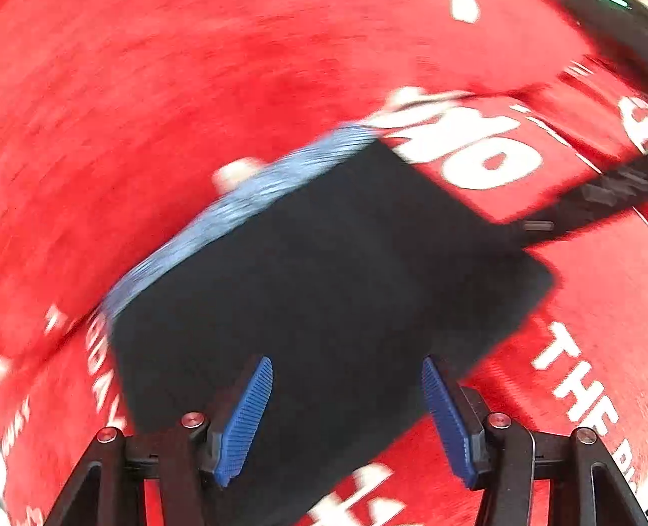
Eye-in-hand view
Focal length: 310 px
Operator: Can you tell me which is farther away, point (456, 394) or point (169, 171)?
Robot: point (169, 171)
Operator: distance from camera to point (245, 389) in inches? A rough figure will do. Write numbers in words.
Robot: four inches
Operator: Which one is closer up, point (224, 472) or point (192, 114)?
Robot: point (224, 472)
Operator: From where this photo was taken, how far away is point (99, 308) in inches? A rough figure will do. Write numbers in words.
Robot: nine inches
